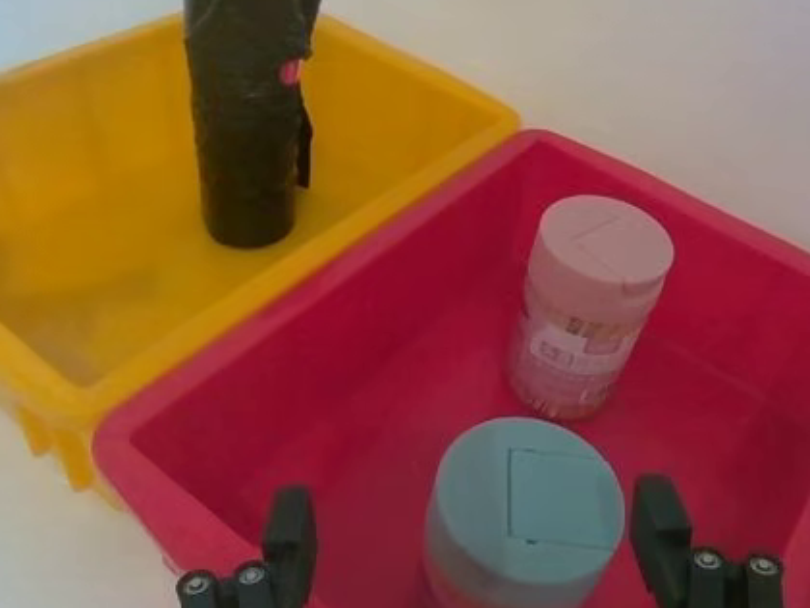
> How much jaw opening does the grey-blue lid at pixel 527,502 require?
Approx. 4.6 centimeters.
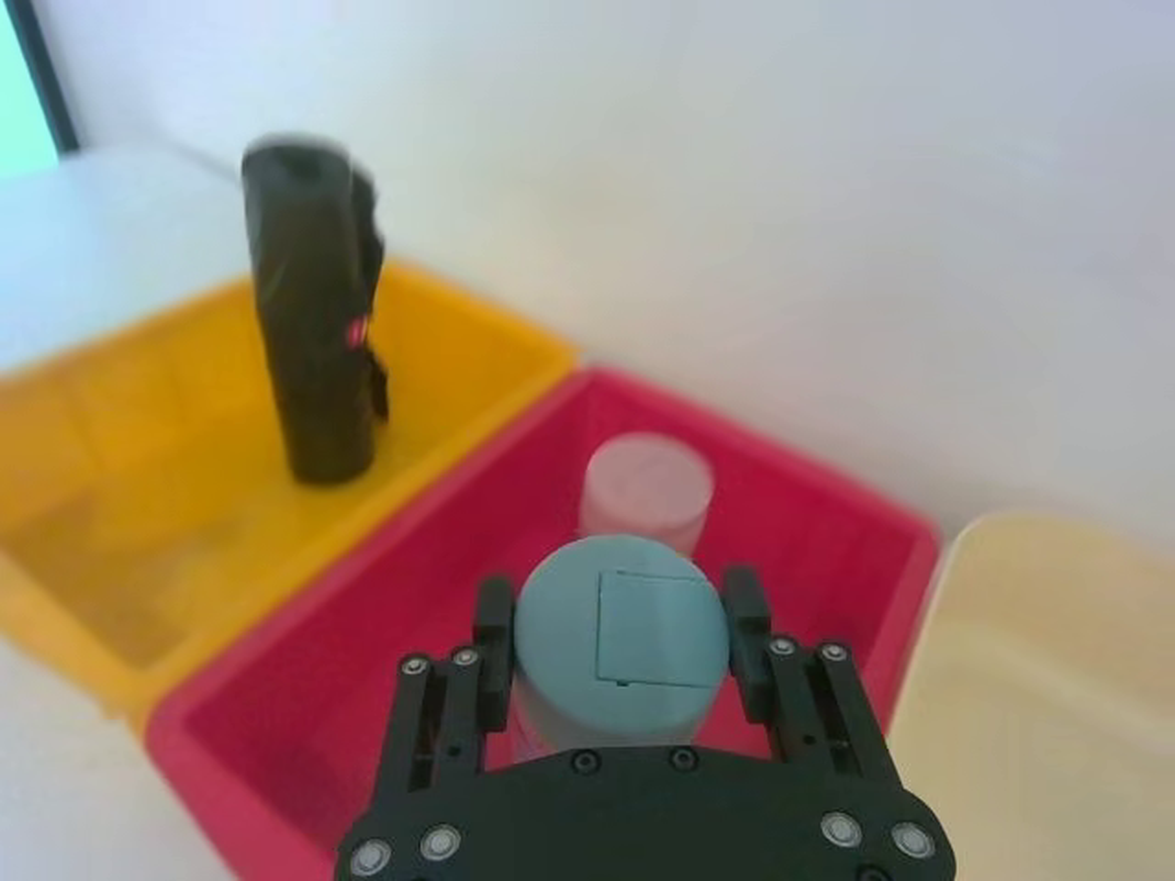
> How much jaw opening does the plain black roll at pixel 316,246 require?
Approx. 4.6 centimeters.
